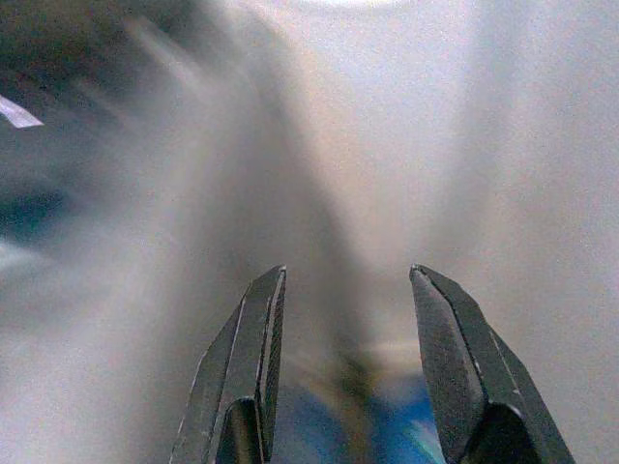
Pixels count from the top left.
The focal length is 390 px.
| d_depth(the spot at 418,282, the spot at 256,361) | 0.034 m. |
| the spot at 245,346 observed depth | 0.078 m. |
| distance between the spot at 262,393 and the spot at 418,282 | 0.055 m. |
| spatial distance the spot at 256,361 to the spot at 507,419 | 0.045 m. |
